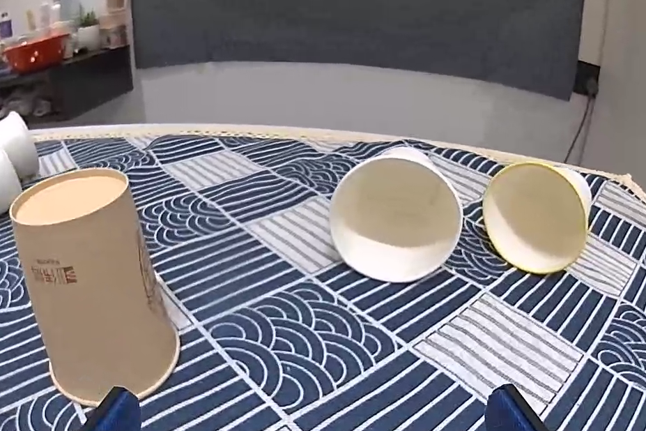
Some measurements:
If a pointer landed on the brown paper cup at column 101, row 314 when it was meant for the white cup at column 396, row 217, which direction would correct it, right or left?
Right
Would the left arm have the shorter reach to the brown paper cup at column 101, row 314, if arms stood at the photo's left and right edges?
Yes
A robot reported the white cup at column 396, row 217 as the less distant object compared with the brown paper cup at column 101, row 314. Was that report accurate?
No
